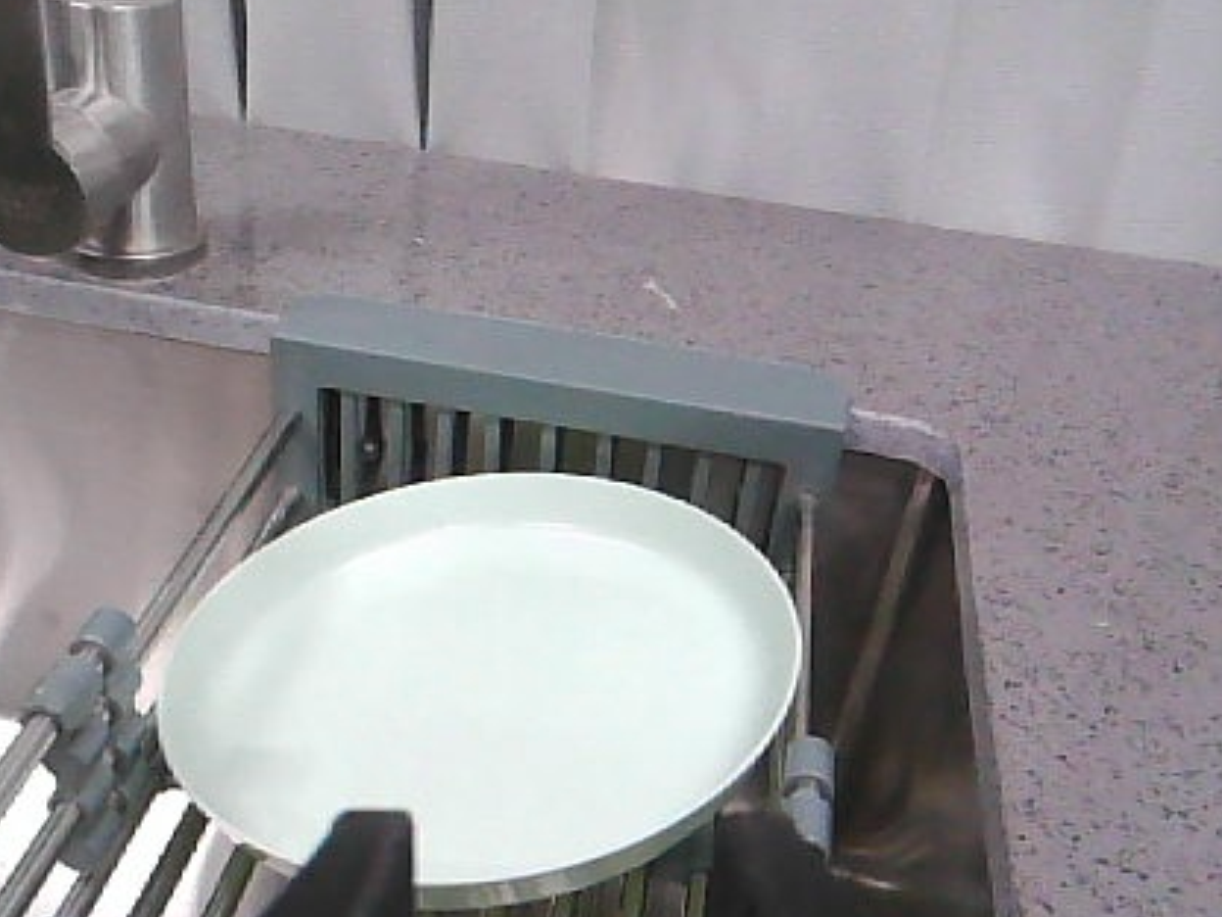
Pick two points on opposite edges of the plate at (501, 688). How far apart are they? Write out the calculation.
Physical span: about 17.6 cm
Edges: (161, 720), (801, 661)
Apparent span = sqrt((801 - 161)^2 + (720 - 661)^2) = 643 px
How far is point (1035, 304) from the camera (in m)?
0.56
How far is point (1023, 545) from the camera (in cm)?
42.4
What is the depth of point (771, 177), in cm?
62.5
